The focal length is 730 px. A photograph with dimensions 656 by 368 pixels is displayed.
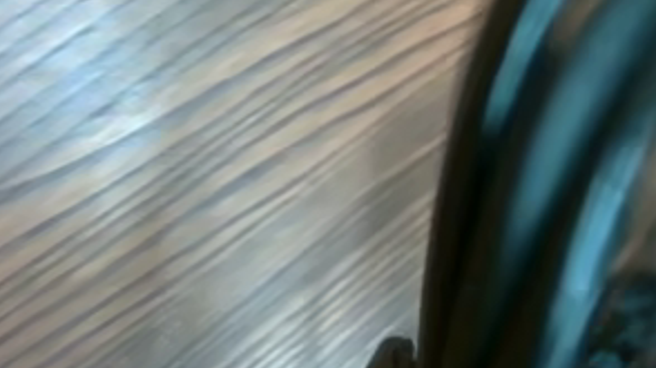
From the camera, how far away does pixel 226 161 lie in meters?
0.253

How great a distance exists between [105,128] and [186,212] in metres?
0.037

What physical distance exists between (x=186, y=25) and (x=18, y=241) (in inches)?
3.28

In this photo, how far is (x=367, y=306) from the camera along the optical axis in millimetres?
270

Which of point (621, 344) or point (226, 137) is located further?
point (621, 344)

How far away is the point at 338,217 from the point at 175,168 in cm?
5.9

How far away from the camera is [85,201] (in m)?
0.239

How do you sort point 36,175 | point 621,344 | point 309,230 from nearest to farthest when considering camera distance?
1. point 36,175
2. point 309,230
3. point 621,344

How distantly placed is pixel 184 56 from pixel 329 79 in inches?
1.99

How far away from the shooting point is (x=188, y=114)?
0.249 m

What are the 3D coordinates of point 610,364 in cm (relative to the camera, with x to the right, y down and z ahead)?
(12.3, 7.9, 30.8)

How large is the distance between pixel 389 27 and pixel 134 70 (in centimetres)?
9.2

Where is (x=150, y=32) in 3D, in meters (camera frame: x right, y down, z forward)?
(-0.056, -0.050, 0.245)

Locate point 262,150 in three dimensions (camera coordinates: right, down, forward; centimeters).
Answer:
(-2.1, -1.2, 25.7)

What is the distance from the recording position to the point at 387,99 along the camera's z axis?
0.896 feet

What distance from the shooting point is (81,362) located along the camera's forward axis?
23.9cm

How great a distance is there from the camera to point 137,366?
244 millimetres

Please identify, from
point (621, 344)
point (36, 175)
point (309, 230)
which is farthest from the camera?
point (621, 344)

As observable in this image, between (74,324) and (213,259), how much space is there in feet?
0.144

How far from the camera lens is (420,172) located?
27.8 centimetres

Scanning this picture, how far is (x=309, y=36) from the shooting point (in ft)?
0.863

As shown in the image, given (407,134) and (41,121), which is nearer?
(41,121)
